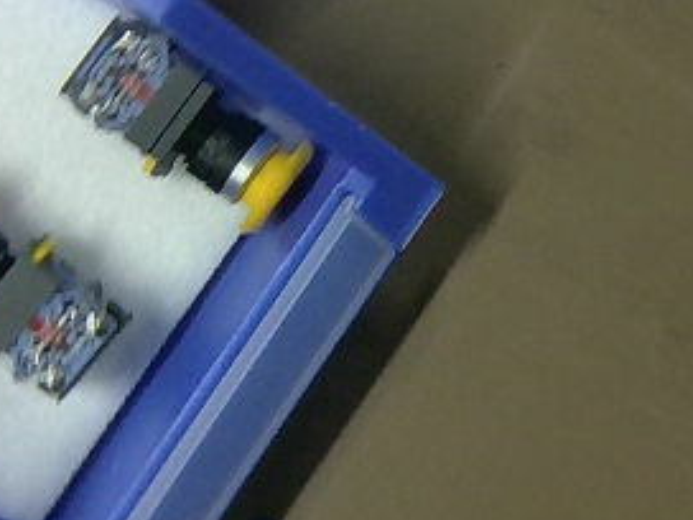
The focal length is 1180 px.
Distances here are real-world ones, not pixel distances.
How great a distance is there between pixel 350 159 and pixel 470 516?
0.547 ft

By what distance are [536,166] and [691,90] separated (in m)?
0.071

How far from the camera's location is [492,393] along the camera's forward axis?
0.469 meters

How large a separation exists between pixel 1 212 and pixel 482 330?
18.1 cm

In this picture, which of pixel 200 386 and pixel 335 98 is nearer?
pixel 200 386

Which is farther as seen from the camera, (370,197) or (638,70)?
(638,70)

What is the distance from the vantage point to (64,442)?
0.445 m

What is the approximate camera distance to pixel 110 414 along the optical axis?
444 mm

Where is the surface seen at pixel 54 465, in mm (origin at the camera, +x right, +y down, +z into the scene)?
(-103, 73, 446)

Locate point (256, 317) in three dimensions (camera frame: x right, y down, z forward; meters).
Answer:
(-0.029, 0.019, 0.405)

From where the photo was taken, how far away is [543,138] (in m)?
0.461

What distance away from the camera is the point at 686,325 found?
0.465m

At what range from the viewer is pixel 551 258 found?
464 mm

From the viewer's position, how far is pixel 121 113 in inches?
16.13

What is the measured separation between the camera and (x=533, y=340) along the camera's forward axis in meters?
0.467

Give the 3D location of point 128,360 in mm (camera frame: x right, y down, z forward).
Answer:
(-77, 36, 443)

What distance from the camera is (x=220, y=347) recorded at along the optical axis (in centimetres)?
42.7

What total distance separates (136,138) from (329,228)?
0.071 meters

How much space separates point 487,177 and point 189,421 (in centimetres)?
14.8

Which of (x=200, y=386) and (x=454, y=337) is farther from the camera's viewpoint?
(x=454, y=337)

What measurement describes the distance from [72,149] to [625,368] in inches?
8.88
